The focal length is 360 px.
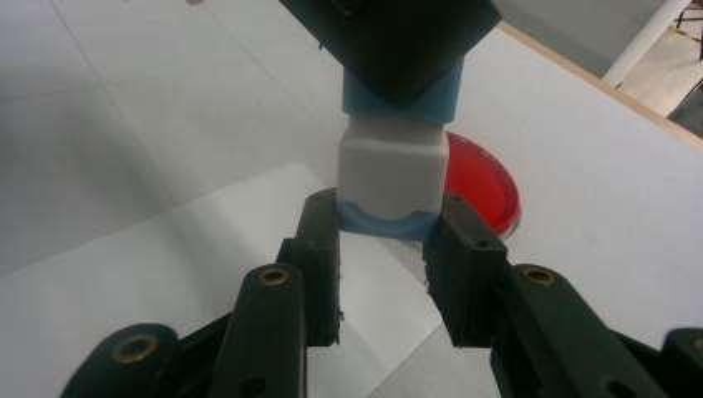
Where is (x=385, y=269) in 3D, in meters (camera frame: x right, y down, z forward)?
(0.015, 0.031, 0.158)

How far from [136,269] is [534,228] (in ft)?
0.631

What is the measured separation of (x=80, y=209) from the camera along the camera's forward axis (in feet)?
0.469

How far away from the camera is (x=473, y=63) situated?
32.1cm

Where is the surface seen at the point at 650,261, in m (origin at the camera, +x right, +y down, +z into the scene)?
(0.169, 0.035, 0.202)

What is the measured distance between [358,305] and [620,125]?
11.77 inches

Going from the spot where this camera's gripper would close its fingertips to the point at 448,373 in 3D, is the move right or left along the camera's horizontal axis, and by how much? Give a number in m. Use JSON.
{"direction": "right", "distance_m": 0.028}

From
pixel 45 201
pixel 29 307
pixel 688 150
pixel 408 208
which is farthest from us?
pixel 688 150

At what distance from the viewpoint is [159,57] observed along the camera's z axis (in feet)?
0.720

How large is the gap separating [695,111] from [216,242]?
1.703 meters

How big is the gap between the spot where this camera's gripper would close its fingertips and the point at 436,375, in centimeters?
6.7

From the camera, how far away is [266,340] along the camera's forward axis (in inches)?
2.00

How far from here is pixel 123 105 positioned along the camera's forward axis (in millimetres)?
186

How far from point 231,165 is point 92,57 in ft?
0.372

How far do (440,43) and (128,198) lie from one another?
0.473 feet

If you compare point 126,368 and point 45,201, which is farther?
point 45,201

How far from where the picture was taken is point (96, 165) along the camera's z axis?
6.24 inches

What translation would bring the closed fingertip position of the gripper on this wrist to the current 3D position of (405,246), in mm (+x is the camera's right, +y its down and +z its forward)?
(17, 16, 57)

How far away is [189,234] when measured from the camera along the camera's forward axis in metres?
0.147

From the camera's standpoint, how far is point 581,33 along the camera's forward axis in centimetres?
138.3

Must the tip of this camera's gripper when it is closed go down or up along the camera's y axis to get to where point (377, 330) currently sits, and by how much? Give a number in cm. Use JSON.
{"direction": "down", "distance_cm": 4.5}

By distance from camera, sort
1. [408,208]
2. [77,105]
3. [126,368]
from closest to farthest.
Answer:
[126,368]
[408,208]
[77,105]

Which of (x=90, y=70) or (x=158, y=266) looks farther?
(x=90, y=70)

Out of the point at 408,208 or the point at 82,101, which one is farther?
the point at 82,101

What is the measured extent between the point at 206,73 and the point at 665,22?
5.768 feet

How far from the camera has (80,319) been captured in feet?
0.387

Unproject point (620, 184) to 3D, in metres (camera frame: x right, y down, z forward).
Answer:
(0.186, -0.009, 0.246)
